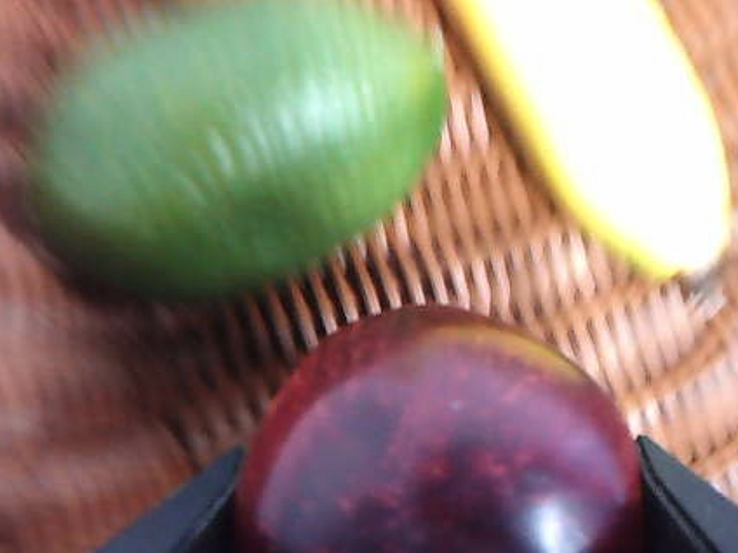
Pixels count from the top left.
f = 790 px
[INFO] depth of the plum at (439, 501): 9 centimetres
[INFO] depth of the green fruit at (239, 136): 14 centimetres
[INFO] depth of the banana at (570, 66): 16 centimetres
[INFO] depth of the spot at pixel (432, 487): 9 centimetres
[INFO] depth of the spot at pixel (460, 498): 9 centimetres
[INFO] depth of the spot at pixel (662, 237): 16 centimetres
